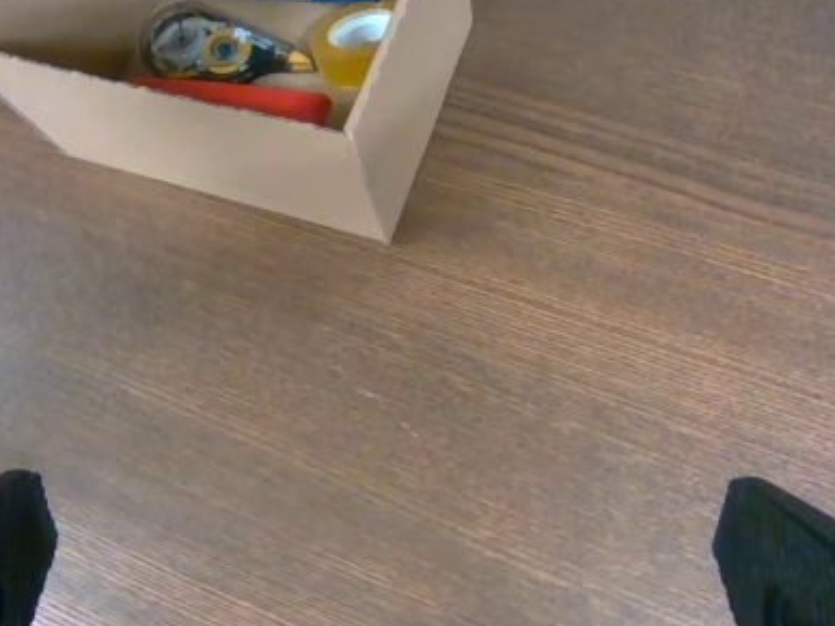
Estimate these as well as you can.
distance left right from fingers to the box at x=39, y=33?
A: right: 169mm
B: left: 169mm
B
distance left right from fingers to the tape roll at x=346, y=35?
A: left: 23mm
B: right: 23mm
A
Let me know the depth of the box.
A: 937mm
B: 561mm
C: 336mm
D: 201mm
C
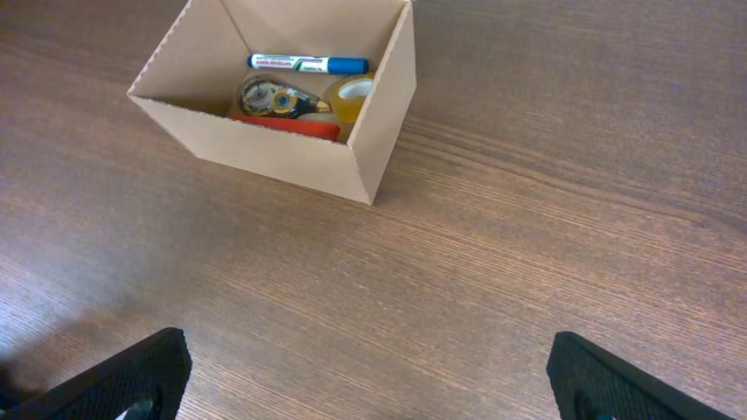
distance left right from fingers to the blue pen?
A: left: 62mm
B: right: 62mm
A
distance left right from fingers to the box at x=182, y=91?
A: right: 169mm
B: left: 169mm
B
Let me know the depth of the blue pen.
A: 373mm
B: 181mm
A
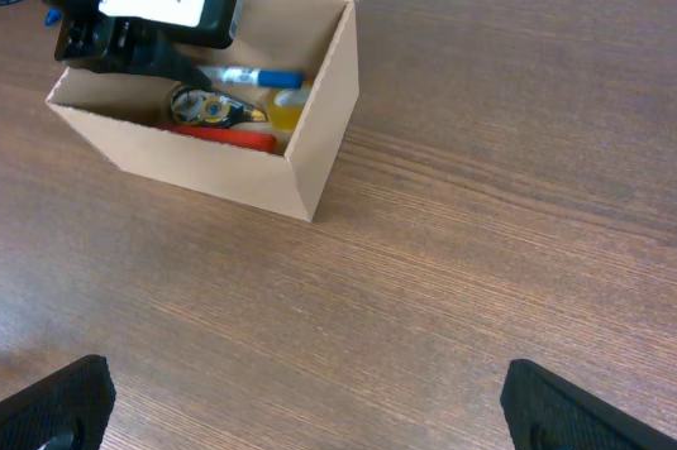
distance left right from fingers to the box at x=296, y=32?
Left: 12mm
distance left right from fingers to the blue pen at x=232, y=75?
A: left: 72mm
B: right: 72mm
A
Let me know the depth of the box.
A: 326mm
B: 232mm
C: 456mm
A
